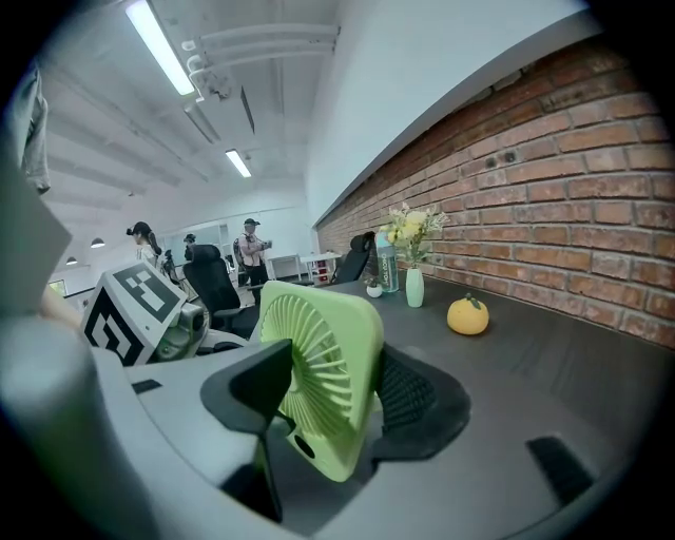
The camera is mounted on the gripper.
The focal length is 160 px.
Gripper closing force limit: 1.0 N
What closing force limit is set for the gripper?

1.0 N

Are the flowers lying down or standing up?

They are standing upright in a vase.

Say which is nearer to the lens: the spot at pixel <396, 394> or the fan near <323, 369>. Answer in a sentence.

The spot at pixel <396, 394> is closest.

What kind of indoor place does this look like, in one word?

Office

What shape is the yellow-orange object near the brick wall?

It is round and slightly squat, like a small pumpkin or an orange.

